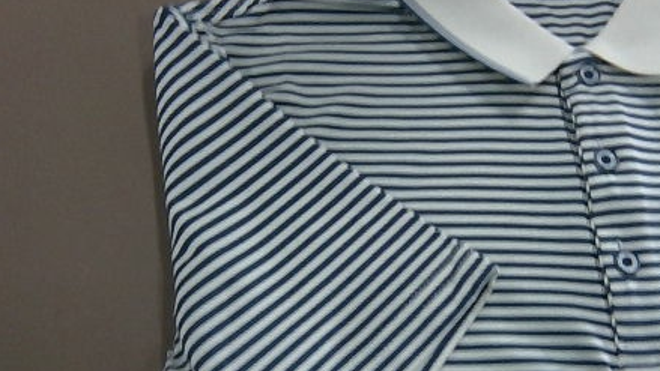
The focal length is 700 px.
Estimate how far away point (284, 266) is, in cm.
27.8
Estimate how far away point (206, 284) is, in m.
0.269
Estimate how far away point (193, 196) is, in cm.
28.2
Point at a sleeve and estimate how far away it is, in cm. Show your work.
Pixel: (325, 301)
Edge pixels: (175, 301), (472, 319)
Span in the image = sqrt((472 - 175)^2 + (319 - 301)^2) = 298 px
True span: about 11.5 cm
Distance from the camera = focal length * true span / span in the image = 700 * 11.5 / 298 = 27.0 cm
